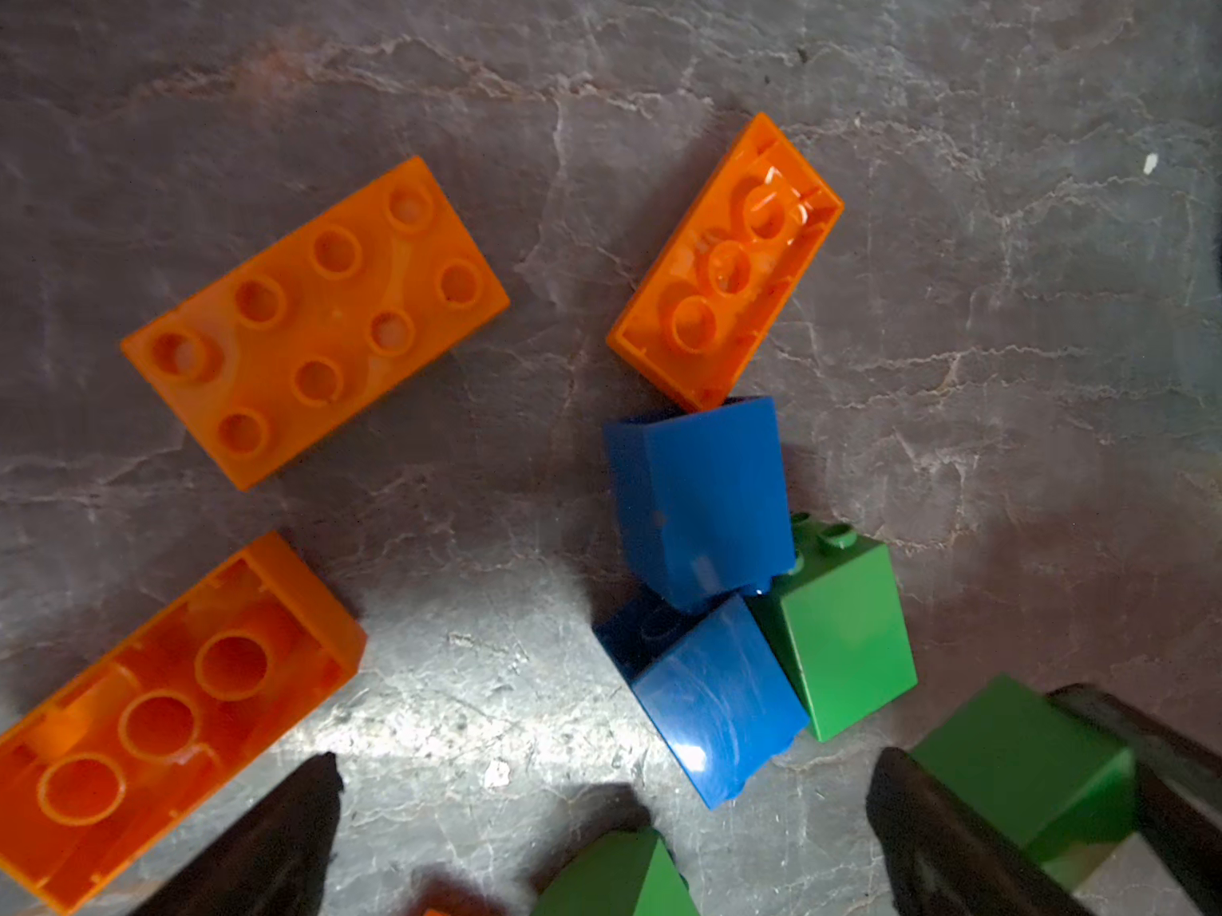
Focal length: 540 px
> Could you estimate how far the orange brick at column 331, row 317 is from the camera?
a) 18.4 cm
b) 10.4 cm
b
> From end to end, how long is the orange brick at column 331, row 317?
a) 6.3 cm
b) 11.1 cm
a
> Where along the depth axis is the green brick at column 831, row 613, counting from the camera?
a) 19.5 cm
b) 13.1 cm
b
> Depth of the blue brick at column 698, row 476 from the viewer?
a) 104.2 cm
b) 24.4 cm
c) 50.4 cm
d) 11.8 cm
d
